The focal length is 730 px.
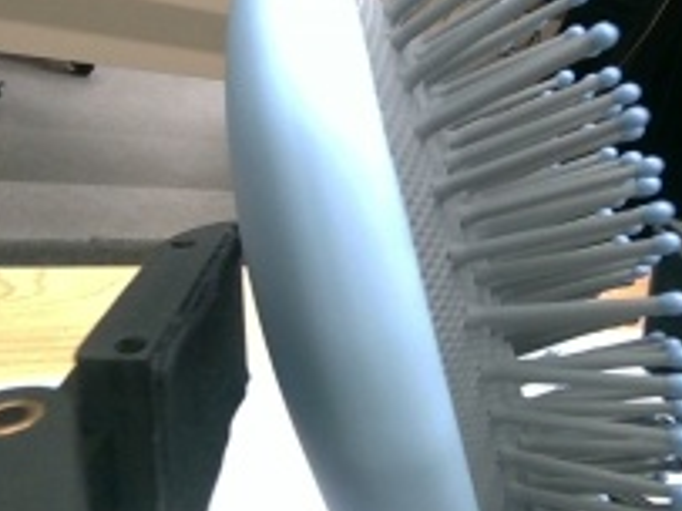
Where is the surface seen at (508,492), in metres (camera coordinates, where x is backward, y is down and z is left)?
(-0.079, 0.026, -0.018)

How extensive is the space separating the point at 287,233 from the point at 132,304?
2.6cm

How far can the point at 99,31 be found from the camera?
1254 millimetres

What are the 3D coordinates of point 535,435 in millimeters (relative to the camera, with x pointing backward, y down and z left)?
(-80, 20, -21)

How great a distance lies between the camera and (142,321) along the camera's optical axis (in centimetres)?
8.0

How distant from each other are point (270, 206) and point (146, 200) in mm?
1565

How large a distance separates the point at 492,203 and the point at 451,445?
2.9 cm

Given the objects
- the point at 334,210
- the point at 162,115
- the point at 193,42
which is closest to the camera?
the point at 334,210

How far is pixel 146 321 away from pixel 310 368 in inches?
0.86

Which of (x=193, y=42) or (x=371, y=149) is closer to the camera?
(x=371, y=149)

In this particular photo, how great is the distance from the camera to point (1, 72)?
1842mm

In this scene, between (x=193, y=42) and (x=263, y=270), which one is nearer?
(x=263, y=270)

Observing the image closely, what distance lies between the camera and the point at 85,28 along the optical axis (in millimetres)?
1241

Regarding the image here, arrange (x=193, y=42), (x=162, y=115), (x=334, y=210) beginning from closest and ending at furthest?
1. (x=334, y=210)
2. (x=193, y=42)
3. (x=162, y=115)

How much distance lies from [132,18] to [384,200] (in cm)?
131.1

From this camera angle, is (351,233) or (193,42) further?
(193,42)

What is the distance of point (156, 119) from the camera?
190.0cm

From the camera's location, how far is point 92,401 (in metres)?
0.074

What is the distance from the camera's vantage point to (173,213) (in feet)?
5.145

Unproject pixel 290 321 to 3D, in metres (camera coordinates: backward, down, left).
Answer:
(-0.069, 0.006, 0.005)

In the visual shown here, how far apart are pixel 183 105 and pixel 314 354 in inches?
80.21

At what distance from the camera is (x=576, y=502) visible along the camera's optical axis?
7.8 cm

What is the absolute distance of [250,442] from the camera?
0.945ft
